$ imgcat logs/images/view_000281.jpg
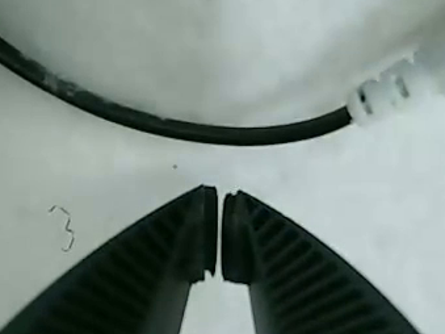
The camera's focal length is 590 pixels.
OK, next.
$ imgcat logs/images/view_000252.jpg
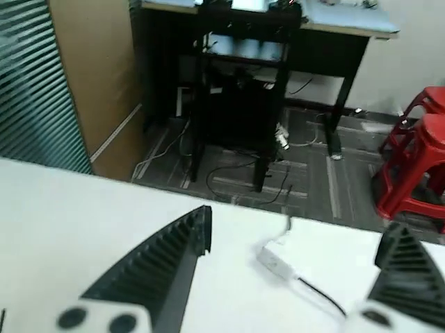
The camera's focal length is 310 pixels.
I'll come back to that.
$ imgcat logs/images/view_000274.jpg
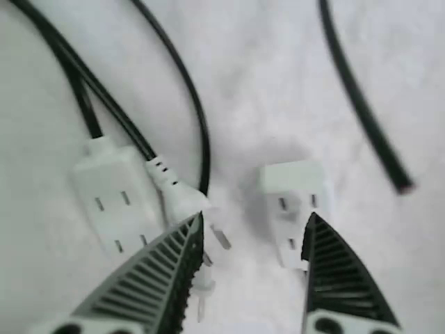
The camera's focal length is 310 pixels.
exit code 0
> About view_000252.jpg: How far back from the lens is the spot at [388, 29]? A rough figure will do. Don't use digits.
one hundred twenty-six centimetres
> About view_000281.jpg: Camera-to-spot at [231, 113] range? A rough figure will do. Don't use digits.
fourteen centimetres
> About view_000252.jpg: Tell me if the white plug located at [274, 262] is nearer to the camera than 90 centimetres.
yes
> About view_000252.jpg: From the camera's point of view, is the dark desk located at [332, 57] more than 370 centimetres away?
no
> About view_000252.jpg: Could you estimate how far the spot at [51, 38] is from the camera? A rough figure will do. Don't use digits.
ninety-four centimetres
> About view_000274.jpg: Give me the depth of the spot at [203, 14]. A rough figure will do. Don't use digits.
thirteen centimetres
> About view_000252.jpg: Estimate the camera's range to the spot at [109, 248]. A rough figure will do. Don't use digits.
forty-one centimetres
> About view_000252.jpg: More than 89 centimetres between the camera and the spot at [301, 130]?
yes
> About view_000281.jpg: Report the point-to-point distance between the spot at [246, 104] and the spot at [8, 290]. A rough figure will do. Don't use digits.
nine centimetres
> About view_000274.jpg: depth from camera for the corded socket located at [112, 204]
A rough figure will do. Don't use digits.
fourteen centimetres
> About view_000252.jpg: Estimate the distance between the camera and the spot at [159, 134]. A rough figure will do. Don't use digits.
one hundred seventy-five centimetres
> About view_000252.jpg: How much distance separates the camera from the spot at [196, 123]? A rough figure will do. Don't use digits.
one hundred forty-two centimetres
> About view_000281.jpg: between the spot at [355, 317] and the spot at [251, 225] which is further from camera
the spot at [251, 225]
